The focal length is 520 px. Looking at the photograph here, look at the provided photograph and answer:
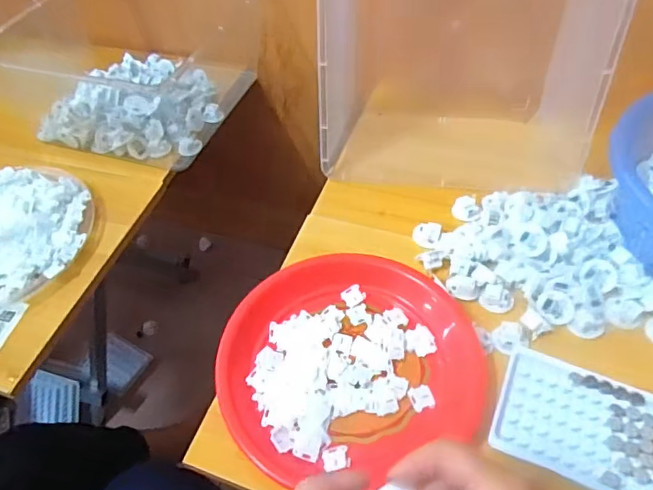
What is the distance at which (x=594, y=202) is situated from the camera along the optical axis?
0.582 m

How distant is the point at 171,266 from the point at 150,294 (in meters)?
0.073

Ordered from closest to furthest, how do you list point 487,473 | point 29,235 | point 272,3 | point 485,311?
point 487,473 < point 485,311 < point 29,235 < point 272,3

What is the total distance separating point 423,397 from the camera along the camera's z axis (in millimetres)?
469

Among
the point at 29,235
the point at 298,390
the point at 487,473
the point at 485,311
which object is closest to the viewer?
the point at 487,473

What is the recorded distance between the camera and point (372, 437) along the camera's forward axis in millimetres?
448

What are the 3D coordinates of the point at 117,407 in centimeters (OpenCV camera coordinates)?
(-39.4, 30.2, 97.8)

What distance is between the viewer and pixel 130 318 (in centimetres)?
106.1

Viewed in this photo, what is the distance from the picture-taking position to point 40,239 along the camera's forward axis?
0.573 metres

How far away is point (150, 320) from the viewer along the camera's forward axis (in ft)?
3.586

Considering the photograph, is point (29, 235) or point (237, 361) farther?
point (29, 235)

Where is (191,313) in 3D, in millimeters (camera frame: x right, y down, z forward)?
(-305, 152, 1159)

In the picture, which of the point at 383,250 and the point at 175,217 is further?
the point at 175,217

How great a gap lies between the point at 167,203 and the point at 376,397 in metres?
0.741

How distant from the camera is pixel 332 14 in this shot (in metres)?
0.555

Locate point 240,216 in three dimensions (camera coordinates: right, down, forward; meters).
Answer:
(-0.199, -0.067, 1.176)

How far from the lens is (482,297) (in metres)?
0.525

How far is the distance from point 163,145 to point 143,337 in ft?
1.715

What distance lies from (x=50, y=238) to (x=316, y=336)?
1.075 ft

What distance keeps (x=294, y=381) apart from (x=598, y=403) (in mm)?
258

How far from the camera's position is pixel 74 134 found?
2.283 ft

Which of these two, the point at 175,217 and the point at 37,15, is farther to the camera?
the point at 175,217

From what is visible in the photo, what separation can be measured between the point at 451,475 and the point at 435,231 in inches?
12.71
